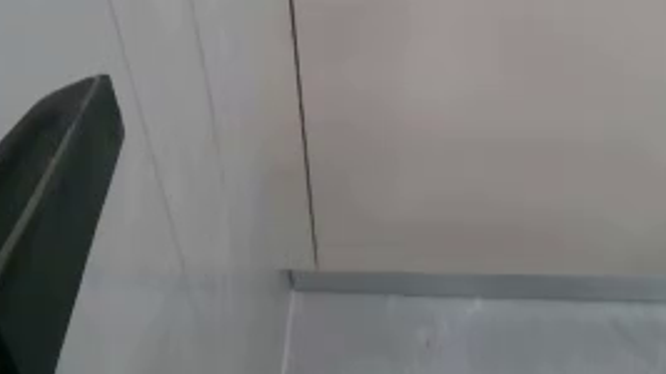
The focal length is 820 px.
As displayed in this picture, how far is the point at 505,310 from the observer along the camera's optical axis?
836 millimetres

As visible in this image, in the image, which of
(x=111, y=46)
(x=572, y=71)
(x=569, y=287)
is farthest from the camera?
(x=569, y=287)

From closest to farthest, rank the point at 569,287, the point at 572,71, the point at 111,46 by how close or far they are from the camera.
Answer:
1. the point at 111,46
2. the point at 572,71
3. the point at 569,287

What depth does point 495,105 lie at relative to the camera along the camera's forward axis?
592 millimetres

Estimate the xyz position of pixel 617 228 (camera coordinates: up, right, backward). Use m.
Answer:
(-0.035, 0.242, -0.690)

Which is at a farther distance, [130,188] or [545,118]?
[545,118]

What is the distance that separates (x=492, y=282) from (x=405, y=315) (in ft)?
0.310

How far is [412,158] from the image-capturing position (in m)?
0.637

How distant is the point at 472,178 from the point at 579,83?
0.123 metres

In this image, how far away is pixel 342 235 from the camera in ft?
2.351

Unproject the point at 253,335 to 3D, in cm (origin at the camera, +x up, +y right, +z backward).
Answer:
(-11.3, -6.2, -63.8)

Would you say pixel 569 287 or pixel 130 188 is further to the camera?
pixel 569 287

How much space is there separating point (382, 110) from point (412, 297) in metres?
0.298

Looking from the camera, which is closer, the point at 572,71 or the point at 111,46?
the point at 111,46

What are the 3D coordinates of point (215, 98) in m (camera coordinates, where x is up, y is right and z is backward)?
(0.052, -0.068, -0.473)

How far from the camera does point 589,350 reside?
806mm

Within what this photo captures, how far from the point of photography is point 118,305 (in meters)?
0.353

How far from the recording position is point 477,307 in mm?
839

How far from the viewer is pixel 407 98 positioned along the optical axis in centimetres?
58.9

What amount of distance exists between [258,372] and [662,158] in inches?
14.28

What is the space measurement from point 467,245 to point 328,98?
216mm

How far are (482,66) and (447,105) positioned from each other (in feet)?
0.147

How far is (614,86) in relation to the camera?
0.571 m
